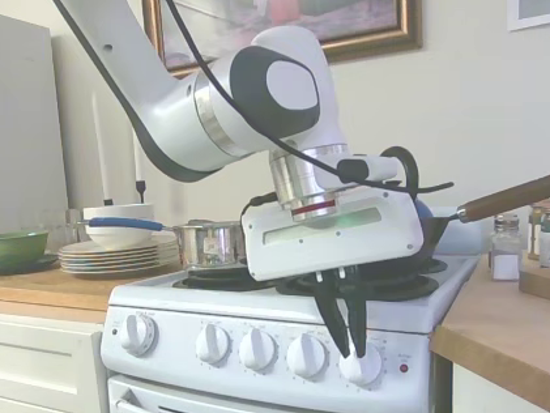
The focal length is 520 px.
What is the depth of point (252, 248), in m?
0.59
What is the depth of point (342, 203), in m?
0.52
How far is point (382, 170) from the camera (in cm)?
49.5
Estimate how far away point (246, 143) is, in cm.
46.5
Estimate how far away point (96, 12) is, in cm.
45.3
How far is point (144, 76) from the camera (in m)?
0.50
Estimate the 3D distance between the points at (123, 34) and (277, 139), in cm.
17.5
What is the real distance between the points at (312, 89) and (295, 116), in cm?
4.5
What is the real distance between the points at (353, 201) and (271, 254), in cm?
11.7
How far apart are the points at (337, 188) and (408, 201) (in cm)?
7.0
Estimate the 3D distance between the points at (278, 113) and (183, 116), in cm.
9.3
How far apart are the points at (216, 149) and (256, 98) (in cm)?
6.8
